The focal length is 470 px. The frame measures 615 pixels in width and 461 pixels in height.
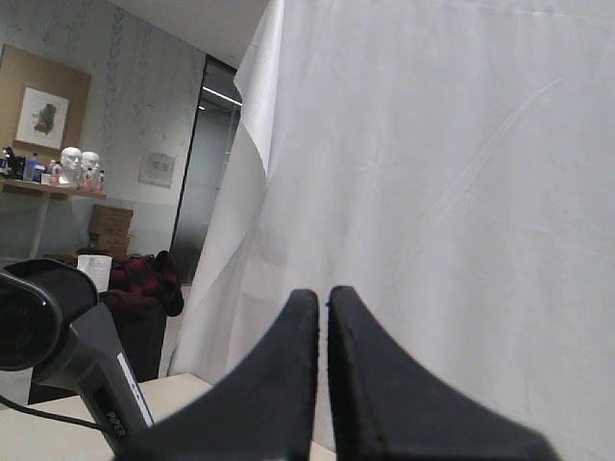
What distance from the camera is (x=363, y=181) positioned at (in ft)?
2.86

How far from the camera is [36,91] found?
3721mm

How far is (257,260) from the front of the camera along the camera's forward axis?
98.3 cm

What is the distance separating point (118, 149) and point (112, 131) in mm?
162

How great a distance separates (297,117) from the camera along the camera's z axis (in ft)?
3.23

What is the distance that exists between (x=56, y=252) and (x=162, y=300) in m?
3.27

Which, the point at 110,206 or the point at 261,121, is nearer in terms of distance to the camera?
the point at 261,121

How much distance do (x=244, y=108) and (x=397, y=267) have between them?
0.48 meters

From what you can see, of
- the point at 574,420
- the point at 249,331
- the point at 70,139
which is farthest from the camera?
the point at 70,139

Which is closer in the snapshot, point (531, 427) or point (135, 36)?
point (531, 427)

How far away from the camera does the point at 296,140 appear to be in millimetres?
976

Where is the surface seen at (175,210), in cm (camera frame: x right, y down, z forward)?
(-127.5, -1.5, 461.6)

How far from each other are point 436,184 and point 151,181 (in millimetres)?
4010

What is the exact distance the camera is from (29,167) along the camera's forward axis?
11.661 feet

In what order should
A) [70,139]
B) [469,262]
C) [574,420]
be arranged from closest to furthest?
[574,420], [469,262], [70,139]

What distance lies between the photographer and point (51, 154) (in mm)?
3839

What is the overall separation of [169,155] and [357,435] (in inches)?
184.36

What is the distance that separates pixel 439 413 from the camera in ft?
0.20

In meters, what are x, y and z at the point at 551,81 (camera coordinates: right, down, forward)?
(0.370, -0.199, 0.724)

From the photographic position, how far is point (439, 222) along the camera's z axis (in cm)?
78.2

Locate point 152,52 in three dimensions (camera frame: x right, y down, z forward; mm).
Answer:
(-1392, -1447, 4310)

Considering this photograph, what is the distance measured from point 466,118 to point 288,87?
1.297ft

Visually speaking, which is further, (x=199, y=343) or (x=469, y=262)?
(x=199, y=343)
